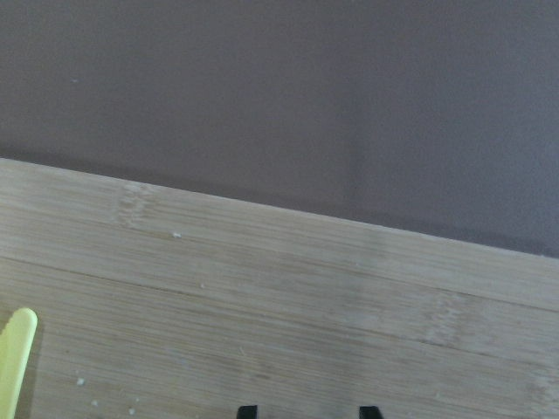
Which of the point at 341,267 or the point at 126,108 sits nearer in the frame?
the point at 341,267

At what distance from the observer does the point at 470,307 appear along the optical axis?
166mm

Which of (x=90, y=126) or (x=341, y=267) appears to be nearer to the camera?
(x=341, y=267)

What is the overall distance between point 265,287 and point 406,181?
0.078 m

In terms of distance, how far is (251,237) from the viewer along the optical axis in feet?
0.559

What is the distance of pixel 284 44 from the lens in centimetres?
18.5

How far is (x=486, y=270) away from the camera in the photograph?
166mm

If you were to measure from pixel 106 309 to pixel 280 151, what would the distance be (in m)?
0.102

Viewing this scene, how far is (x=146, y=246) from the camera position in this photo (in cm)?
17.2

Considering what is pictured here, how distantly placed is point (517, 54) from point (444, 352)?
0.134 meters

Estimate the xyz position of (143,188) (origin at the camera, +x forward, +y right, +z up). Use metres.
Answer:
(0.173, -0.058, 0.010)

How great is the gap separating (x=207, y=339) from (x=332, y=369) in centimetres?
5.4

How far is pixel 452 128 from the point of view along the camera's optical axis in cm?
18.1

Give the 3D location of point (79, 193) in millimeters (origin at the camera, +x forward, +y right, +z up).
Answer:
(174, -86, 8)

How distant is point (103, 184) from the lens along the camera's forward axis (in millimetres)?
174

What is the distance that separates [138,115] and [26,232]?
7.1cm

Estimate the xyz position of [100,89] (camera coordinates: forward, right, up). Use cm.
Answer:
(19.0, -8.4, 5.7)

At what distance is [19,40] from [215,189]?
0.118 meters

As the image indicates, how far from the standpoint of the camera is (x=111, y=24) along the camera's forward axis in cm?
19.0

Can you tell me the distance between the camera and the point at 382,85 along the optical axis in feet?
0.600
